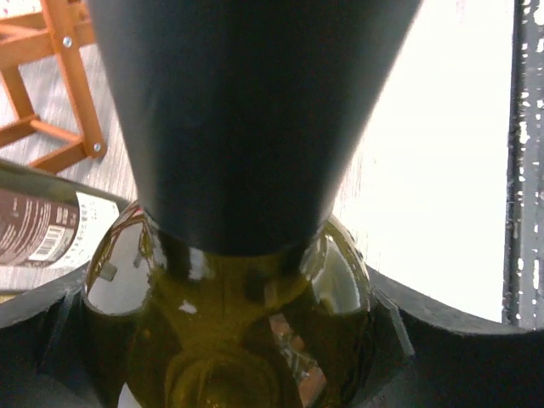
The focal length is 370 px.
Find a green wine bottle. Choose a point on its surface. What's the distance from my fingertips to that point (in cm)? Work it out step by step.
Where the fingertips would meet: pixel (225, 250), depth ≈ 14.9 cm
Green wine bottle: pixel (218, 331), depth ≈ 7.8 cm
Ahead = object depth − fingertip depth = 7.8 − 14.9 = -7.1 cm
Right of the fingertips ≈ 0.0 cm
Down from the fingertips ≈ 0.9 cm
Total distance = √(ahead² + right² + down²) = √((-7.1)² + 0.0² + 0.9²) = 7.2 cm
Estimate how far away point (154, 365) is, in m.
0.079
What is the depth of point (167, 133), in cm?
5.5
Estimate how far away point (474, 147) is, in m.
0.251
